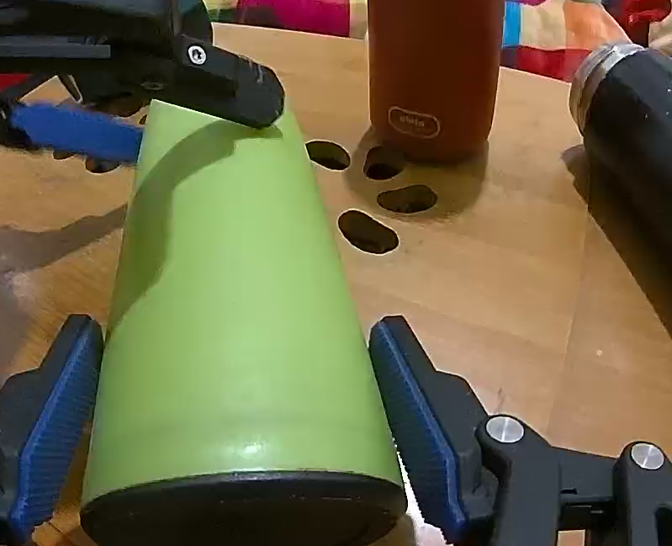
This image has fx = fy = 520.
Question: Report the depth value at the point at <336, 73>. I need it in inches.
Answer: 12 inches

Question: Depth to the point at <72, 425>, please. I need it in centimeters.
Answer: 9 centimeters

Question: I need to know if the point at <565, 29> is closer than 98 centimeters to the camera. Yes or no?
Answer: yes

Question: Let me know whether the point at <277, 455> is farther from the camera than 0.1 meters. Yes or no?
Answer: no

